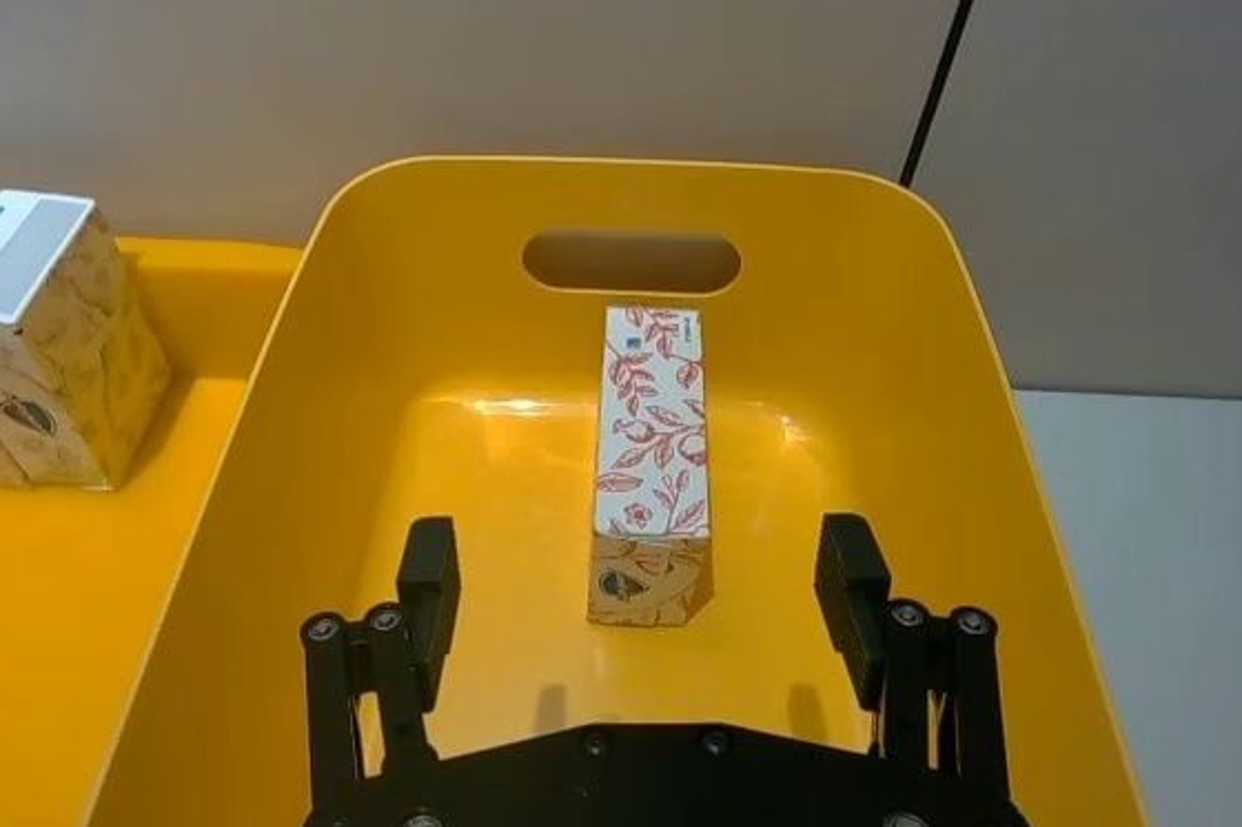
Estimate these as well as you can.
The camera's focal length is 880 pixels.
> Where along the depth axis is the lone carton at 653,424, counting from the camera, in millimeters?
about 291 millimeters
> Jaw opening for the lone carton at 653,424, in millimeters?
about 36 millimeters
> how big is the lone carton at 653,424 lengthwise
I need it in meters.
about 0.11 meters
